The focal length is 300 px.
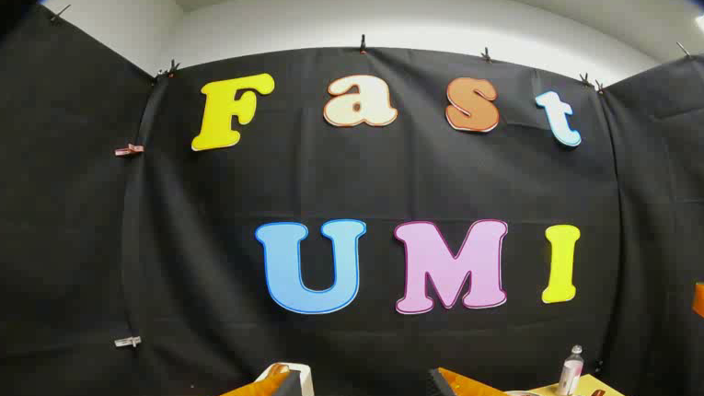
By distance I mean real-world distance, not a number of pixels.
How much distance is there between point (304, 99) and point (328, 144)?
21.8 centimetres

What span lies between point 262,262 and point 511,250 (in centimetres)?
77.3

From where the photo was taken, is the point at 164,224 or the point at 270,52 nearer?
the point at 164,224

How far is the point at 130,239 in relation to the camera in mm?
796

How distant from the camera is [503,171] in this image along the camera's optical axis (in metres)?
0.874

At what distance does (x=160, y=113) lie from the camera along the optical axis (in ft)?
3.169

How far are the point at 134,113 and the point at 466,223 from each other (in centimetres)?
130.4

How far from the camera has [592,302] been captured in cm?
75.7

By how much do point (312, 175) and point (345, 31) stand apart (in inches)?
28.34

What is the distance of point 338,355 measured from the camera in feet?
2.493

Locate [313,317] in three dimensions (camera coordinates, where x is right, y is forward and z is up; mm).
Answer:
(-117, 793, -394)

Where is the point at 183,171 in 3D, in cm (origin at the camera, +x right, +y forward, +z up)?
(-58.1, 90.3, 12.3)

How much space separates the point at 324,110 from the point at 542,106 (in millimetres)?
824

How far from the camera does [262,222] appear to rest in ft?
2.834

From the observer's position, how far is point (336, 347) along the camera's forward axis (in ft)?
2.516

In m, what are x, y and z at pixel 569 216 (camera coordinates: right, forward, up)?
(0.761, 0.831, -0.044)

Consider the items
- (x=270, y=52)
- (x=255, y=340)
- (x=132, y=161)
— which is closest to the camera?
(x=255, y=340)

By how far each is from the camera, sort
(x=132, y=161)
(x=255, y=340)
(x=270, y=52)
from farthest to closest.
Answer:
(x=270, y=52) > (x=132, y=161) > (x=255, y=340)

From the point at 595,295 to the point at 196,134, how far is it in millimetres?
1617

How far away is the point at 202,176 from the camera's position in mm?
899

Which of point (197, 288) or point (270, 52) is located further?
point (270, 52)

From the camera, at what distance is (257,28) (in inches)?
41.63
